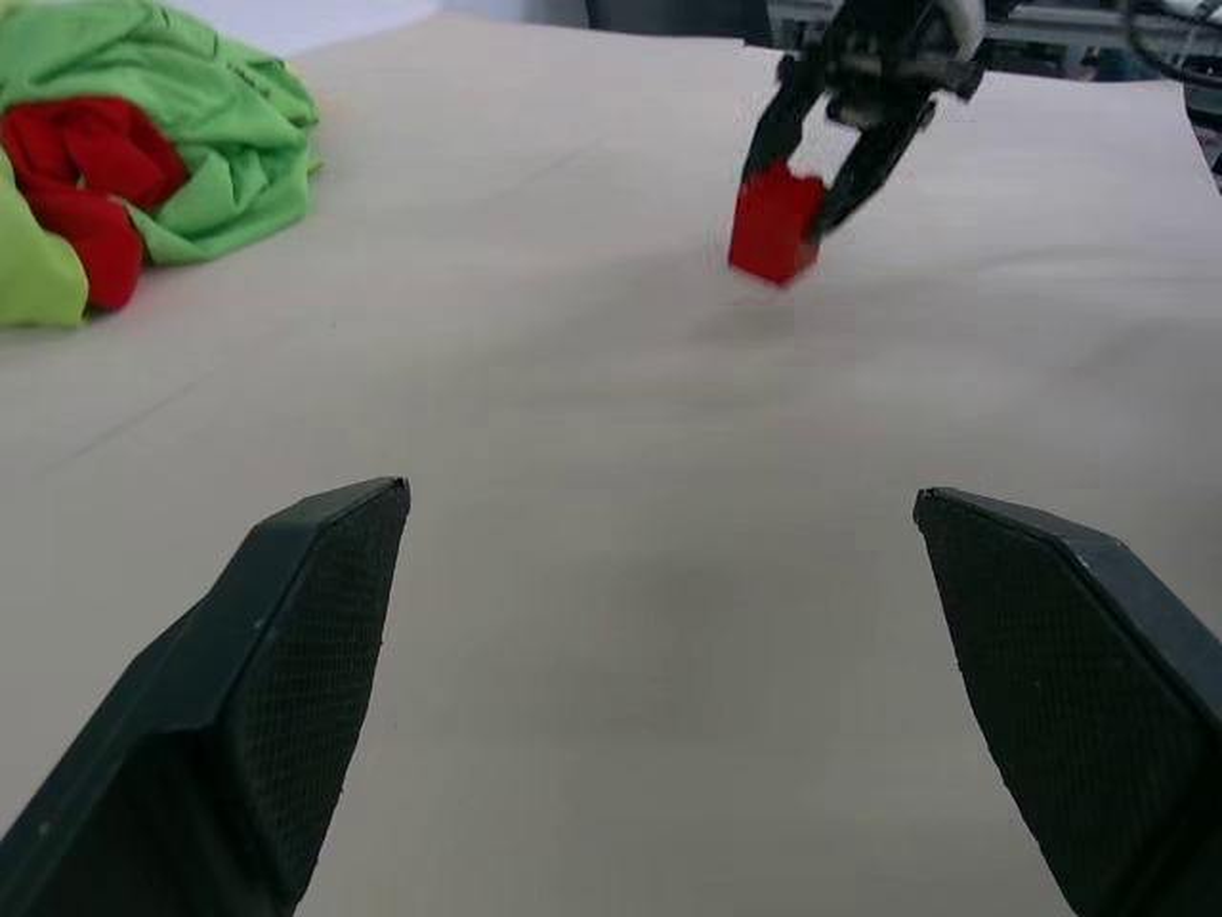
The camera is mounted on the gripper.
**Question:** Along its longest axis, how long is the red cube?
1: 2 cm
2: 5 cm
3: 9 cm
4: 3 cm
**Answer:** 2

**Question:** How far into the scene is the red cube, counting from the camera?
1: 21 cm
2: 33 cm
3: 13 cm
4: 53 cm
**Answer:** 2

**Question:** I'd like to know the width of the red cube.
1: 1 cm
2: 2 cm
3: 4 cm
**Answer:** 3

